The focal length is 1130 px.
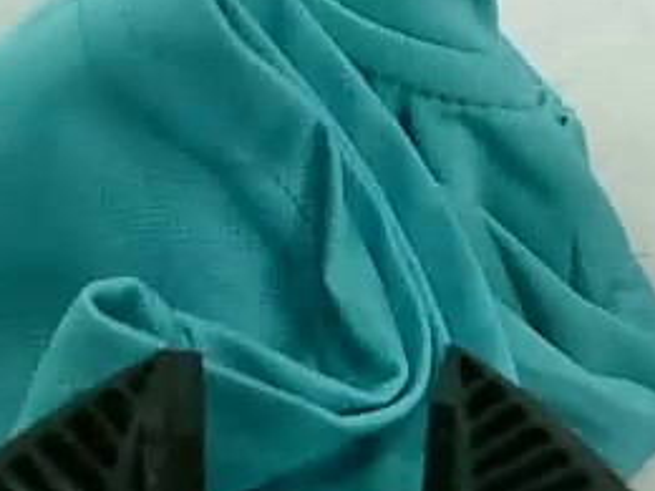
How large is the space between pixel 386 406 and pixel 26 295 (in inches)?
2.20

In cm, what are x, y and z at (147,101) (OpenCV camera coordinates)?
(-2.5, -2.0, 15.9)

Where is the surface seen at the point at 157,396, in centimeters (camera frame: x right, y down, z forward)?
(-1.8, 1.6, 11.8)

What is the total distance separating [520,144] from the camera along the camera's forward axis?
7.04 inches

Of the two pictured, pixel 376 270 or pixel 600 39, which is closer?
pixel 376 270

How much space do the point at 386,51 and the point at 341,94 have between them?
10 mm

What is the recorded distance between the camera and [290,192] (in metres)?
0.165

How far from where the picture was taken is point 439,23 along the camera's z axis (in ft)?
0.563

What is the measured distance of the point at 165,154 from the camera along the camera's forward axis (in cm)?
16.3

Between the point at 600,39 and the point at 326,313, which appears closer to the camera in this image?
the point at 326,313

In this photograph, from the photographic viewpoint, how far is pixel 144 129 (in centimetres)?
16.1

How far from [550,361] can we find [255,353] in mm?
47

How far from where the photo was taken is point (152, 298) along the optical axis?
0.162m

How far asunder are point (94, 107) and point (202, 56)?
1.7 centimetres

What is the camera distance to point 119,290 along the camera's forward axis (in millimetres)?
160

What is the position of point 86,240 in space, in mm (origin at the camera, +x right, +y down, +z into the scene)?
(-35, -1, 165)

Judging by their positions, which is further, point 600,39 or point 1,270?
point 600,39

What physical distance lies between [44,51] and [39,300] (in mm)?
37

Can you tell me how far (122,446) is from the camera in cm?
10.9

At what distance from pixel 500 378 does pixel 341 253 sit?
4.8 cm

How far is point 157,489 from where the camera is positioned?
0.378 feet
